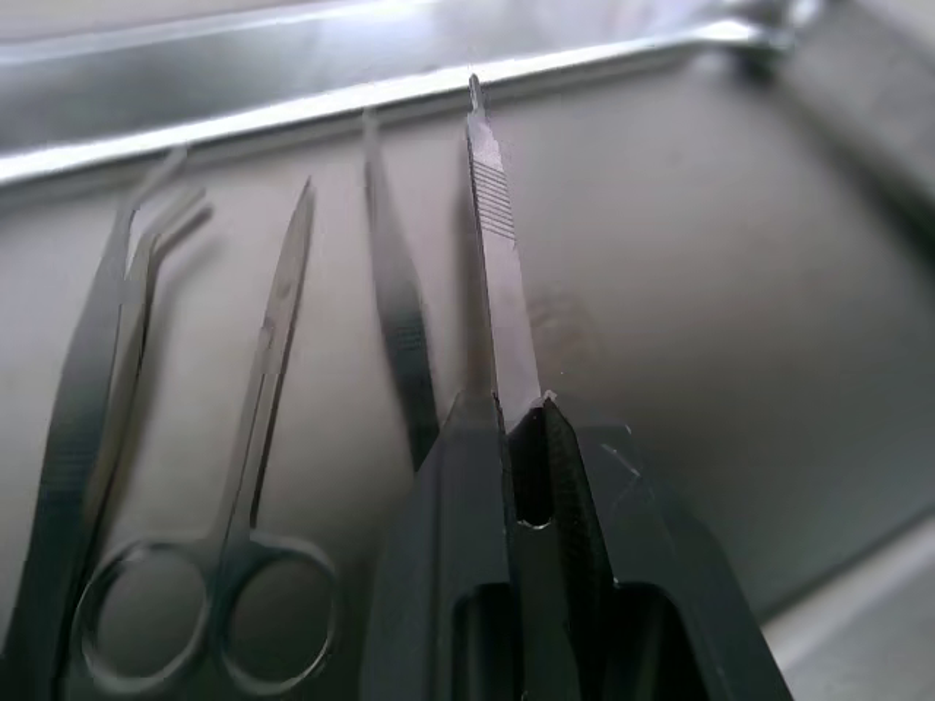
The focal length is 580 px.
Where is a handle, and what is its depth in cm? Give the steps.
Pixel: (85, 653)
Edge pixels: (75, 617), (209, 617)
Span in the image = 209 − 75 = 134 px
Physical span ≈ 2.1 cm
Distance = focal length × physical span / span in the image = 580 × 2.1 / 134 = 9.1 cm
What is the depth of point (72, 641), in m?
0.093
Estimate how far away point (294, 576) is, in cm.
10.4
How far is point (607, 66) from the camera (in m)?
0.191
